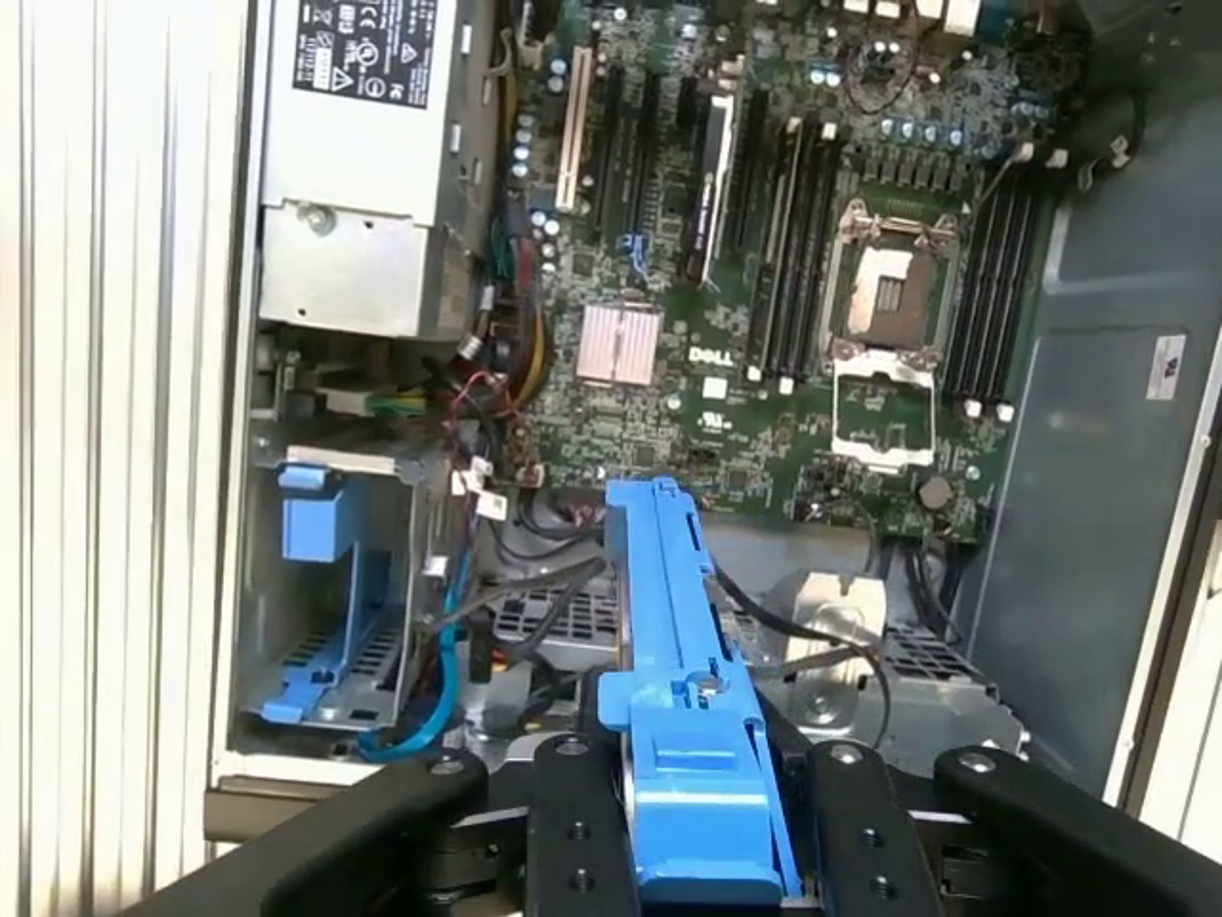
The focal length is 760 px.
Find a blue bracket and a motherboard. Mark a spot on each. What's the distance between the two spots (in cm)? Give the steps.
Blue bracket: pixel (711, 839), depth ≈ 9.6 cm
Motherboard: pixel (791, 199), depth ≈ 44.0 cm
Offset in the image plane ≈ 22.5 cm
Depth offset = 44.0 - 9.6 = 34.4 cm
Straight-line distance = √(offset in the image plane² + depth offset²) = √(22.5² + 34.4²) = 41.1 cm
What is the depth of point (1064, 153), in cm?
42.8
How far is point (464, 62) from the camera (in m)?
0.312
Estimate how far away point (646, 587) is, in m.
0.165
